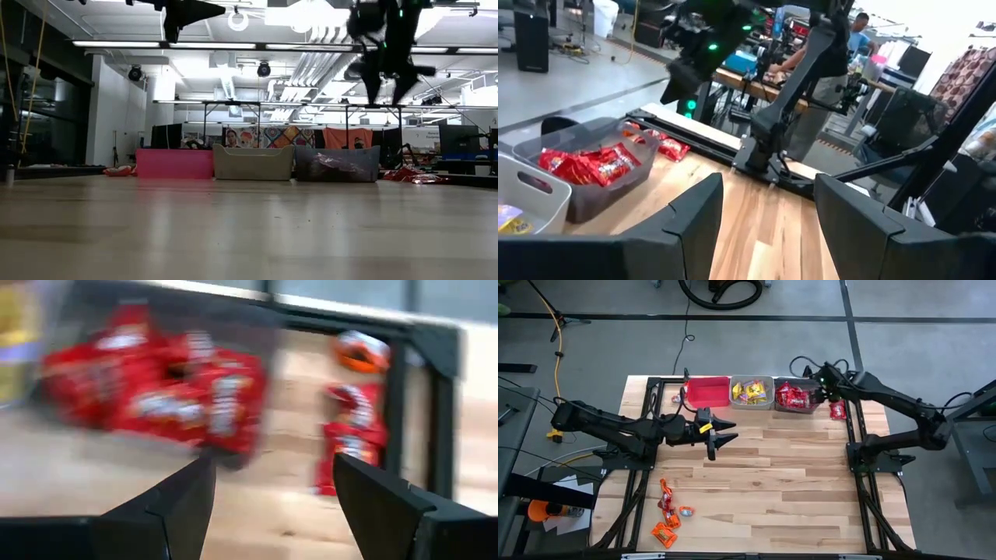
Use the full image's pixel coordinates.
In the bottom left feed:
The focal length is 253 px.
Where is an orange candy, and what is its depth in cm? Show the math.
Position in the image: (362, 351)
Endpoints: (334, 343), (388, 363)
Size in pixels = √((388 - 334)² + (363 - 343)²) = 58 px
Physical size ≈ 6.3 cm
Distance from the camera = focal length × physical size / size in pixels = 253 × 6.3 / 58 = 27.5 cm
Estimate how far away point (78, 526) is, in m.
0.034
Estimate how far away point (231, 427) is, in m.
0.248
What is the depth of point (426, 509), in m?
0.060
